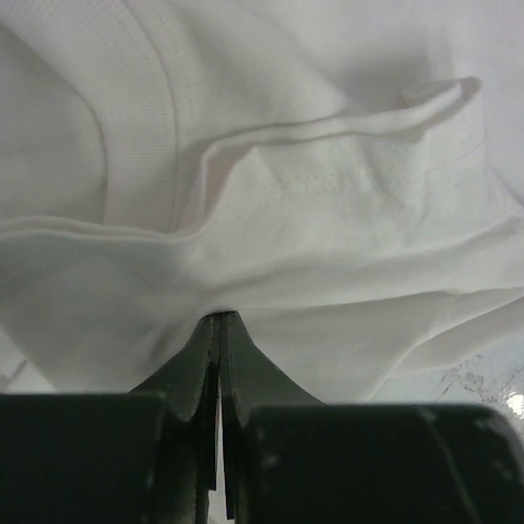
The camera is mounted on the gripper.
| the thin wrinkled white cloth t-shirt @ <105, 174> left or right of hand | Left. |
| the thin wrinkled white cloth t-shirt @ <105, 174> ahead of fingertips along the approach axis | 1.8 centimeters. |
